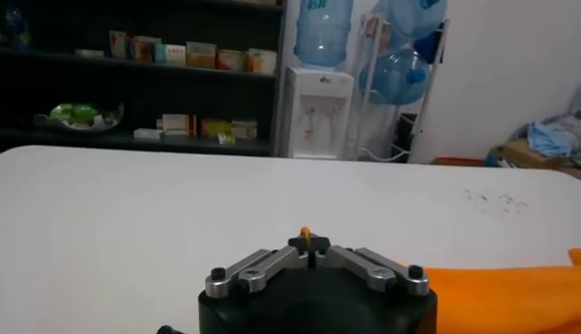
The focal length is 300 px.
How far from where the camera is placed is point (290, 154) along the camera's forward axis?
1.552 metres

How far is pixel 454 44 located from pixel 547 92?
82.5 centimetres

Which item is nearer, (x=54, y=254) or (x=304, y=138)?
(x=54, y=254)

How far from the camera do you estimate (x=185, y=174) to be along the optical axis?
0.515 meters

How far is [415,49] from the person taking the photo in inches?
61.45

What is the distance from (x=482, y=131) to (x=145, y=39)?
2.197m

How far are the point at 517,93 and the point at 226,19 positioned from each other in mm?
1943

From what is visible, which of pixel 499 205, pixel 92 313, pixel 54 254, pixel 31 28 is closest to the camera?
pixel 92 313

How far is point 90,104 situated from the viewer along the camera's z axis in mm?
1480

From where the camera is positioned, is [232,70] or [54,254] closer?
[54,254]

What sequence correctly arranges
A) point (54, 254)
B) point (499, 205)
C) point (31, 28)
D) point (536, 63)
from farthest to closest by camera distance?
point (536, 63), point (31, 28), point (499, 205), point (54, 254)

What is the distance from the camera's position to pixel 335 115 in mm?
1514

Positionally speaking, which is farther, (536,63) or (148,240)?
(536,63)

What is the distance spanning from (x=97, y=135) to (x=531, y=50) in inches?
102.69

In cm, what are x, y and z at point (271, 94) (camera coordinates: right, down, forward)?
(-10.9, -44.3, 172.8)

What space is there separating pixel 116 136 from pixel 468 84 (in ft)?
6.965

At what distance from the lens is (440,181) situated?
61.1cm

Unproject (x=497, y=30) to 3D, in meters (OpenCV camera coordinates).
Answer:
(1.261, -0.863, 1.813)

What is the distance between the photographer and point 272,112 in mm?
1721

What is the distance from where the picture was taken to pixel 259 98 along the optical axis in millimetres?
1749

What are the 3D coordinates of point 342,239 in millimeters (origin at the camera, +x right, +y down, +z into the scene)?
(69, 89, 397)

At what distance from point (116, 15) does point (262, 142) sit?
0.981 meters

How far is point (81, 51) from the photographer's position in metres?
1.444
